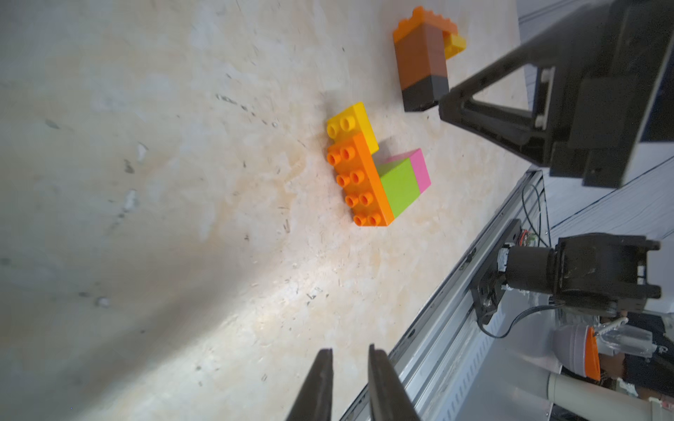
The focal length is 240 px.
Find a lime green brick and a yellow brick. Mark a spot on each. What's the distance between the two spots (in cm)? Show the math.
Lime green brick: pixel (396, 173), depth ≈ 17.2 cm
Yellow brick: pixel (349, 123), depth ≈ 15.2 cm
Offset across the image ≈ 4.3 cm
Depth offset = 17.2 - 15.2 = 2.0 cm
Straight-line distance = sqrt(offset across the image^2 + depth offset^2) = sqrt(4.3^2 + 2.0^2) = 4.7 cm
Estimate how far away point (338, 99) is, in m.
0.178
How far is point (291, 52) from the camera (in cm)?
15.4
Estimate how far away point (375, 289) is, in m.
0.206
